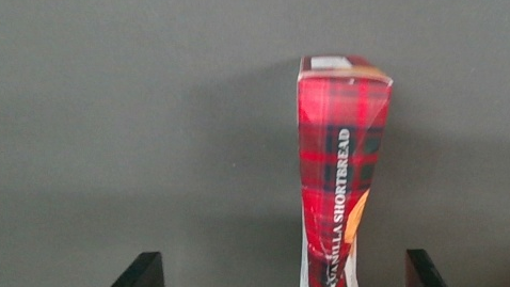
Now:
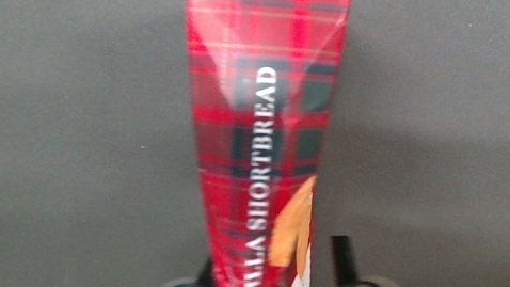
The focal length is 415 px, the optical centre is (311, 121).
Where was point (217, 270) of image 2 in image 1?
[312, 245]
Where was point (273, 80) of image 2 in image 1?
[348, 137]
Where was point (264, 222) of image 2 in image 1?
[342, 217]
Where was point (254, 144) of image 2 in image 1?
[337, 173]
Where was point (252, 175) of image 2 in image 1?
[336, 191]
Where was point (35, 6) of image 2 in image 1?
[161, 68]
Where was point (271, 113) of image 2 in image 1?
[347, 155]
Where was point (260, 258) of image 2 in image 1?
[340, 237]
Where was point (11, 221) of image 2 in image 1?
[140, 219]
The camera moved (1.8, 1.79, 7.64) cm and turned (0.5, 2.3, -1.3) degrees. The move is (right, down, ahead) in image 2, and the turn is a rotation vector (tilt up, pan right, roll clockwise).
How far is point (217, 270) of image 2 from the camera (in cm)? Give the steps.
Same point in image 1: (312, 245)
Lens distortion: small
Corrected for the turn = (312, 245) rotated by (-0.5, -2.3, 1.3) degrees = (292, 249)
Parallax in x = 292 - 217 = 75 px
Pixels from centre = 292 - 311 = -19 px
Depth = (focal length * move right - pixels from centre * move ahead) / parallax = (415 * 1.8 - (-19) * 7.64) / 75 = (747 - (-145.16)) / 75 = 892.16 / 75 = 11.9 cm
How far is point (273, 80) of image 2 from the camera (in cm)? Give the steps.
Same point in image 1: (348, 137)
Lens distortion: small
Corrected for the turn = (348, 137) rotated by (-0.5, -2.3, 1.3) degrees = (331, 141)
Parallax in y = 141 - 80 = 61 px
Pixels from centre = 141 - 121 = 20 px
Depth = (focal length * move down - pixels from centre * move ahead) / parallax = (415 * 1.79 - 20 * 7.64) / 61 = (742.85 - 152.8) / 61 = 590.05 / 61 = 9.7 cm
